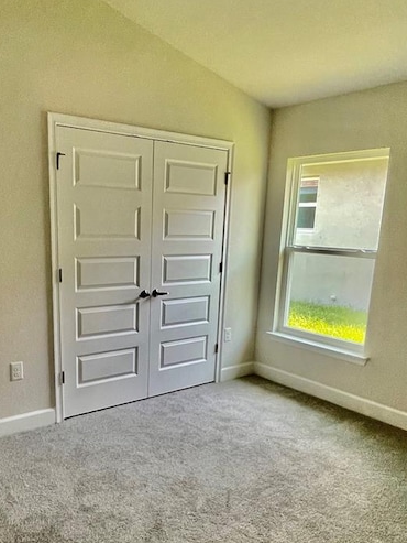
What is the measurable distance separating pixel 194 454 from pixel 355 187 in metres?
2.34

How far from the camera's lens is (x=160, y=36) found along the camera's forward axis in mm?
3260

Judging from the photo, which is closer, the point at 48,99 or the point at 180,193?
the point at 48,99

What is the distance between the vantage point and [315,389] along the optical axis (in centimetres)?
381

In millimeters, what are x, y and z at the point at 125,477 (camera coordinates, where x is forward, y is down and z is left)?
(2388, 1186, 444)

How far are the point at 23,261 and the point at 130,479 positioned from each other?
1500 millimetres

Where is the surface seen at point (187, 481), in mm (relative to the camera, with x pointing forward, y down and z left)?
(2395, 1198, 90)

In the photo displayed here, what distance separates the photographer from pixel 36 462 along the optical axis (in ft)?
8.08

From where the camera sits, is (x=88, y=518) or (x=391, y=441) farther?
(x=391, y=441)

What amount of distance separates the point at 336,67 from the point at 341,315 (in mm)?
1780

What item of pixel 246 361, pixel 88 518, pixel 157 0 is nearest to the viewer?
pixel 88 518

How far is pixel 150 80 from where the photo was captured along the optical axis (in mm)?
3263

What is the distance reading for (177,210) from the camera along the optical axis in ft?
11.6

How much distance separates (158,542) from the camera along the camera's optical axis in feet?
6.17

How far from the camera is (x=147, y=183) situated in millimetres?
3311

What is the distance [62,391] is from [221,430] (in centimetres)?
117

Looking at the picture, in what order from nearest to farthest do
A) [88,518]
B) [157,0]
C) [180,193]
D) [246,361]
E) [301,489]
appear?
[88,518], [301,489], [157,0], [180,193], [246,361]

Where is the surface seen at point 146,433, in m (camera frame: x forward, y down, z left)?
(2.93, 1.12, 0.39)

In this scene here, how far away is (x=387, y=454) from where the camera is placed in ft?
9.49

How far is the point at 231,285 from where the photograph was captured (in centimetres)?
404

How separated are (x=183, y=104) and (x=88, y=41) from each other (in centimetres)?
81

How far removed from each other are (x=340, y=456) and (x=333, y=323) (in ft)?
4.06

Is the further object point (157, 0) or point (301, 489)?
point (157, 0)
